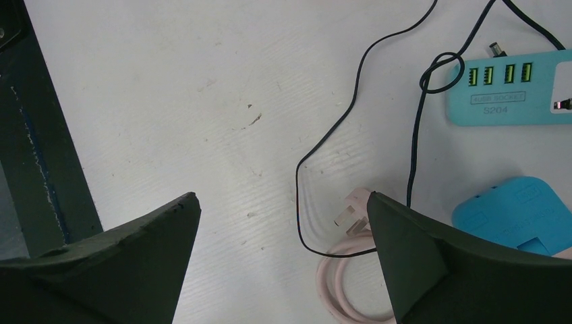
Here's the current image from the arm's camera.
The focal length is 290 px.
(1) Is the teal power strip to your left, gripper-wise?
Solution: no
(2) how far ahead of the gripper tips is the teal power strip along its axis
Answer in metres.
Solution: ~0.090 meters
